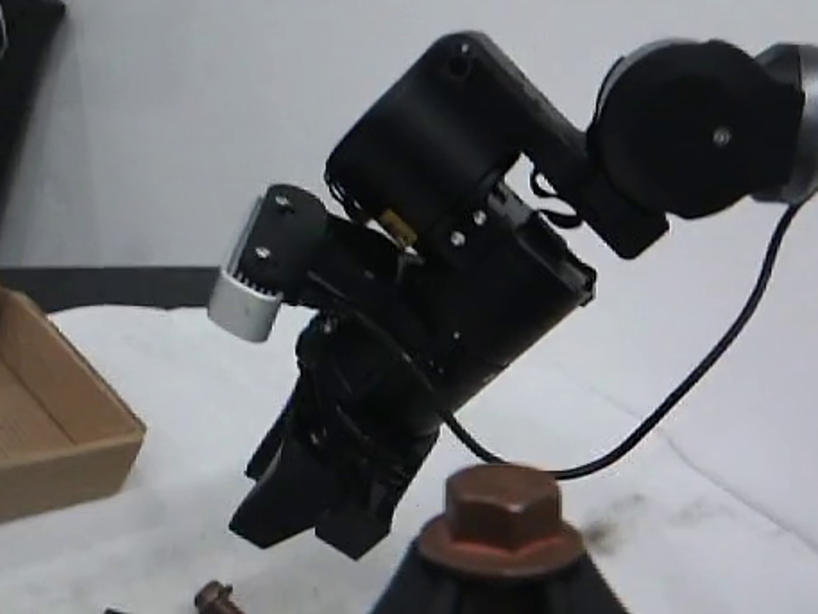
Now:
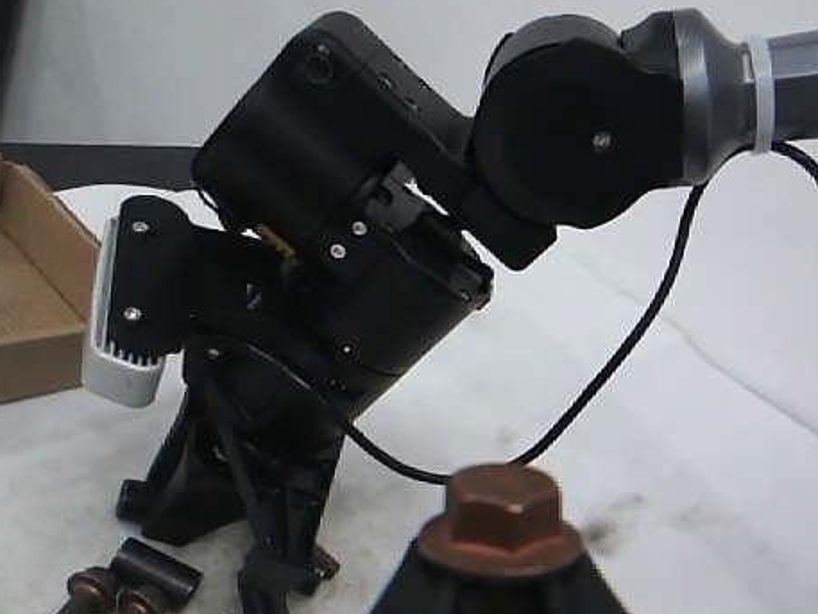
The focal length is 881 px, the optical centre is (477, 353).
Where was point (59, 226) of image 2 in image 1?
[52, 349]
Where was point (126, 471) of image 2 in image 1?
[109, 595]
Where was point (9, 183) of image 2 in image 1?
[6, 309]
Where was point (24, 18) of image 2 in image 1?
[25, 143]
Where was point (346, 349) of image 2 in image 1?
moved
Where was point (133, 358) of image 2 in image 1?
moved
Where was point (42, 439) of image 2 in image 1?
[24, 561]
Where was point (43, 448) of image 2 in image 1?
[26, 570]
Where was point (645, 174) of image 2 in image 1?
moved
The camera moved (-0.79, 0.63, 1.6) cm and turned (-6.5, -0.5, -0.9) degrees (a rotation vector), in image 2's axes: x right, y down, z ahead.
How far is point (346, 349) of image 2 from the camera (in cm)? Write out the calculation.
Same point in image 1: it moved, so can't triangulate
Depth ≈ 31.5 cm
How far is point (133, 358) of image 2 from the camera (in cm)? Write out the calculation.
Same point in image 1: it moved, so can't triangulate
Depth ≈ 29.8 cm
